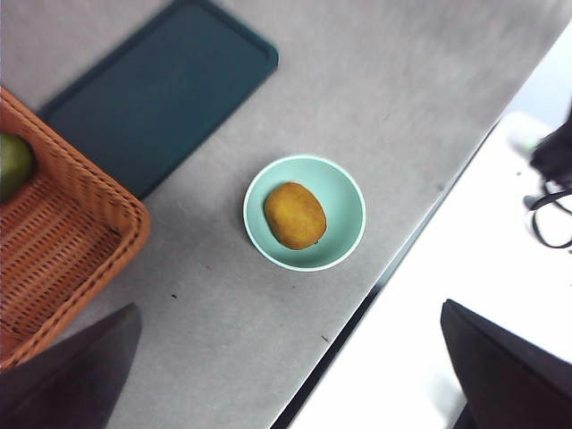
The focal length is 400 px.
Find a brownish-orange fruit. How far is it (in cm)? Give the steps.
Location: (292, 210)
Edges: (280, 185), (310, 245)
Size in the image = sqrt((310 - 280)**2 + (245 - 185)**2) = 67 px
True size ~ 6.9 cm
Distance = focal length * true size / size in the image = 400 * 6.9 / 67 = 41.2 cm
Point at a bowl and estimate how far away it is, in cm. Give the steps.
Location: (332, 185)
Edges: (304, 155), (304, 271)
Size in the image = 271 - 155 = 116 px
True size ~ 12.1 cm
Distance = focal length * true size / size in the image = 400 * 12.1 / 116 = 41.7 cm
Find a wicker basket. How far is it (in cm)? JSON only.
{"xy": [72, 227], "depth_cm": 41.5}
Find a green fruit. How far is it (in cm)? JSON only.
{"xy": [16, 156], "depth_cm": 39.2}
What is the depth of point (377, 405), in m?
0.39
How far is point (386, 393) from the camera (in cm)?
39.4
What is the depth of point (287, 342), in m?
0.41
